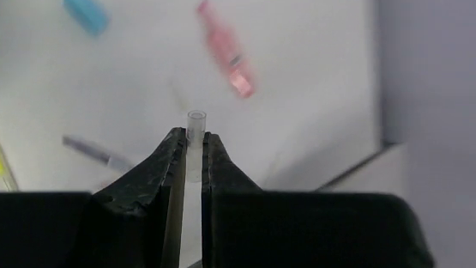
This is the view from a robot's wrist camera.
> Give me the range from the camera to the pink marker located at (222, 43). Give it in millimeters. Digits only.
361
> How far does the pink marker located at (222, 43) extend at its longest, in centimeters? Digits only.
12.0
